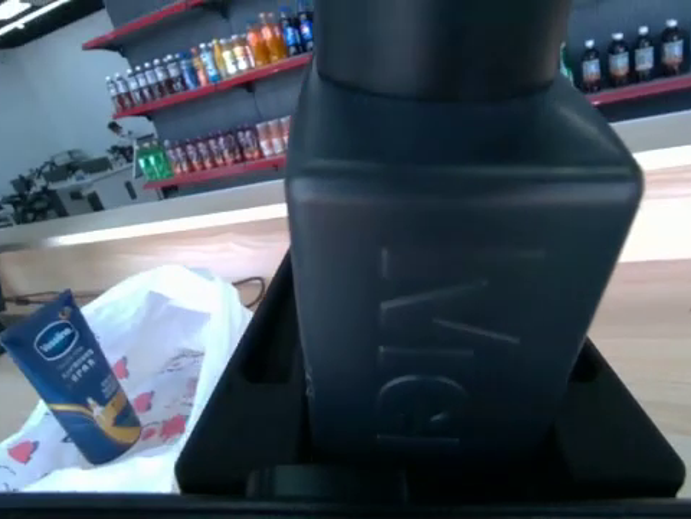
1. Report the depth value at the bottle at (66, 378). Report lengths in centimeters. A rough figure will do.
Approximately 45 cm.
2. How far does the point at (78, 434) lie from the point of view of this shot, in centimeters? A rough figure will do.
Depth: 46 cm.
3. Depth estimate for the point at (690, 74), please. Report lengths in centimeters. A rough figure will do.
153 cm, roughly.
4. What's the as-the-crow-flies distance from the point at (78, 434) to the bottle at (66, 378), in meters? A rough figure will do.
Around 0.06 m.
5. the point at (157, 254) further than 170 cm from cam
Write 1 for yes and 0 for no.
0
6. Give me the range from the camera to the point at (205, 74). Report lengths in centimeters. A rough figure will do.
Approximately 231 cm.
